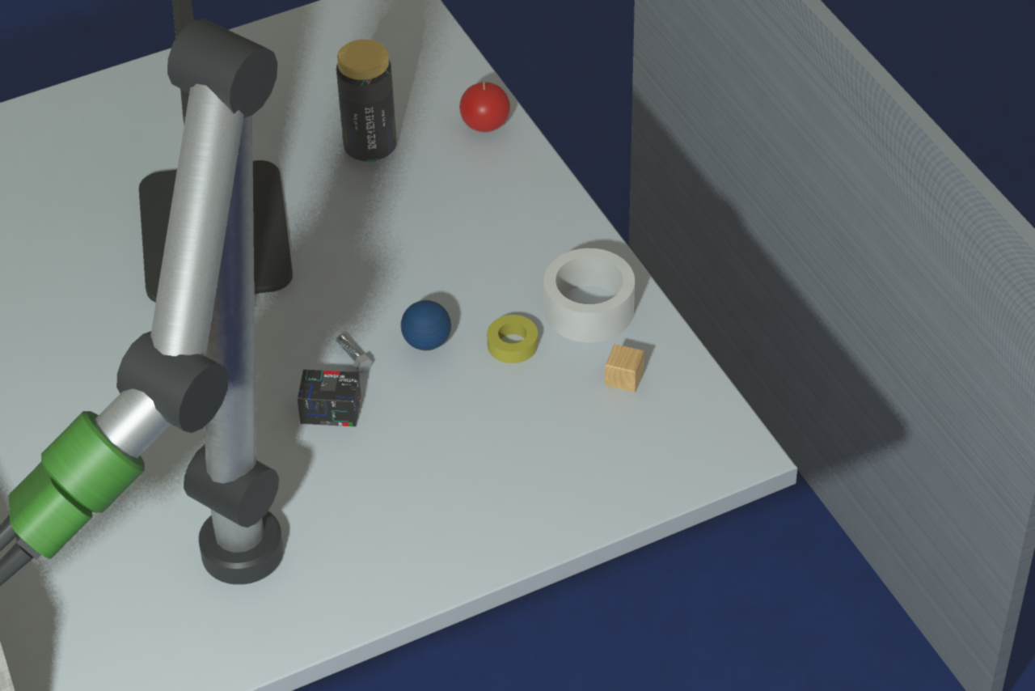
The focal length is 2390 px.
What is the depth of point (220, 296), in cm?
222.3
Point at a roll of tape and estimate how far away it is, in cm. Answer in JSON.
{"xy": [515, 349], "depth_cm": 266.4}
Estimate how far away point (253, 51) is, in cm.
205.3
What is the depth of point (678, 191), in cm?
350.0
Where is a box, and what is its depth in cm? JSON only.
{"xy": [329, 398], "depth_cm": 258.7}
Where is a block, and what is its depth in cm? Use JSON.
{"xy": [624, 367], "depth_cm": 262.0}
